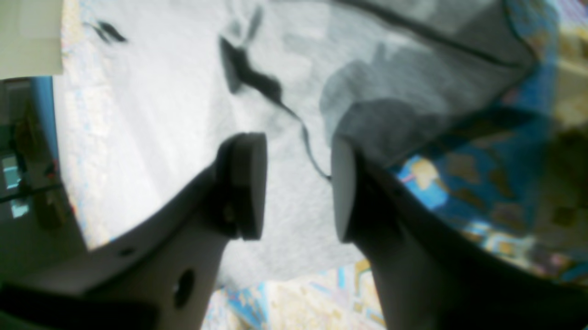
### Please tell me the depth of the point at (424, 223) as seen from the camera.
66 millimetres

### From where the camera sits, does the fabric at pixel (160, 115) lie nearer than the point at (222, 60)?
No

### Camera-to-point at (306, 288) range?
213 millimetres

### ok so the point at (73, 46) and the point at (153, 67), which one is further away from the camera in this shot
The point at (73, 46)

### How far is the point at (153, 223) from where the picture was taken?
67 millimetres

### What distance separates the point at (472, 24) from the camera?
110 millimetres

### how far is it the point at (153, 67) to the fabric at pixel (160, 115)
58 millimetres

